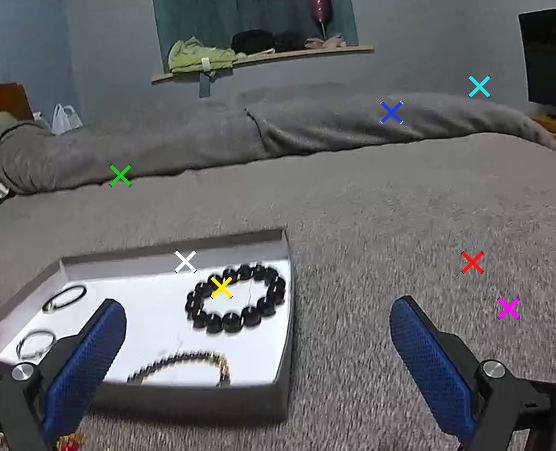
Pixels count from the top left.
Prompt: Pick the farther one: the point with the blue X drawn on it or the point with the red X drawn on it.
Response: the point with the blue X drawn on it

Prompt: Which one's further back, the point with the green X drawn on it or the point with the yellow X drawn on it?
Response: the point with the green X drawn on it

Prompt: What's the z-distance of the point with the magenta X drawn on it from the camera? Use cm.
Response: Close to 19.7 centimetres.

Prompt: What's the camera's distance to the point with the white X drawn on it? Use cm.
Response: Approximately 33.7 centimetres.

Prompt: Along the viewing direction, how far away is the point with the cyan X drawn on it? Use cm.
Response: The point with the cyan X drawn on it sits about 179.1 centimetres away.

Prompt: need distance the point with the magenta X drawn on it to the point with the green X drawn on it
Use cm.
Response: Looks like 87.4 centimetres.

